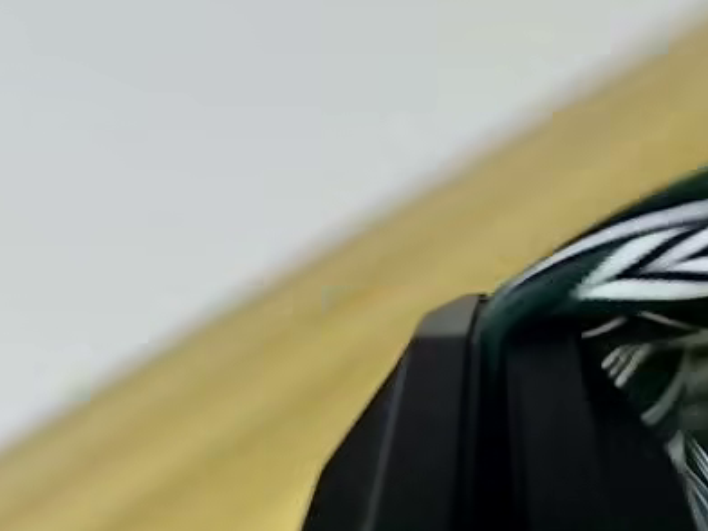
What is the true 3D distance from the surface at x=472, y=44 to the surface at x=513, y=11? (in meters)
0.047 meters
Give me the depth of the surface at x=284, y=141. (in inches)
19.2 inches
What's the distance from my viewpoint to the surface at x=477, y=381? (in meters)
0.067 meters
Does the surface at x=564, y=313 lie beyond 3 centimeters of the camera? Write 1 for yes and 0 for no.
1
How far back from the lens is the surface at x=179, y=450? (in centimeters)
49.1 centimeters
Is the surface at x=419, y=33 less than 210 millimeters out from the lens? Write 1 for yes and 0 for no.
0
